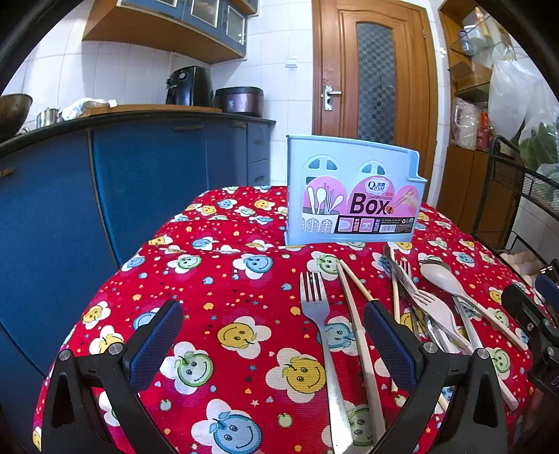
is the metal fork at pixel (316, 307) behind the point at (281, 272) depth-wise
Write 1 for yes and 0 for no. 0
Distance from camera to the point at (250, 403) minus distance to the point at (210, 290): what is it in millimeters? About -90 mm.
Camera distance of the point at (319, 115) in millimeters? Roughly 1216 mm from the viewpoint.
